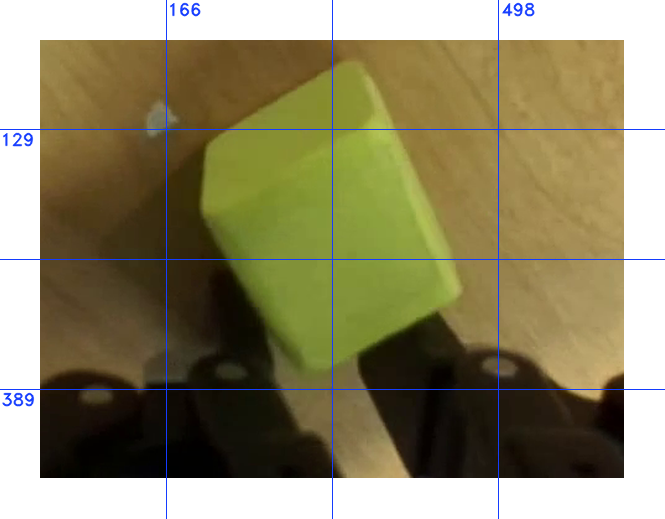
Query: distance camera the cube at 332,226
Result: 133 millimetres
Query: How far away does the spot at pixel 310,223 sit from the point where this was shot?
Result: 132 millimetres
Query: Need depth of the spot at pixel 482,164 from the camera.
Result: 172 millimetres
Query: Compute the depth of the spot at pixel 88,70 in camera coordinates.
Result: 145 millimetres
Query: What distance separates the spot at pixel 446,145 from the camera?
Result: 169 millimetres
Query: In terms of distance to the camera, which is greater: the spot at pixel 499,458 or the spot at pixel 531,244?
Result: the spot at pixel 531,244
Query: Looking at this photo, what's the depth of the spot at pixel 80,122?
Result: 148 millimetres
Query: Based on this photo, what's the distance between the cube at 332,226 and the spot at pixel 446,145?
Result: 44 millimetres
